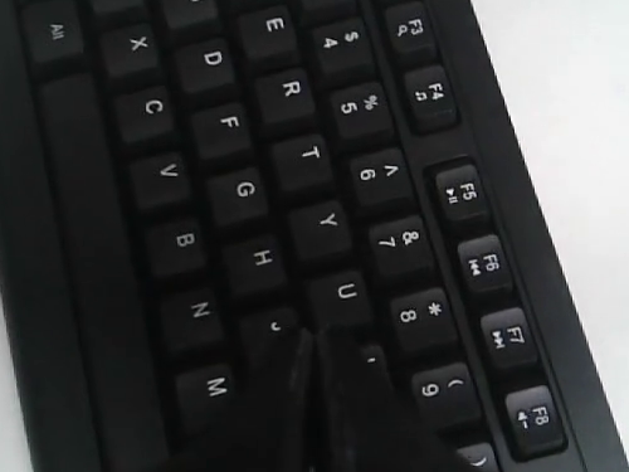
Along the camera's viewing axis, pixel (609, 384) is 177 millimeters out.
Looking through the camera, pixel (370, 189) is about 162 millimeters away.
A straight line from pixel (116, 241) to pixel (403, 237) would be 75 millimeters long.
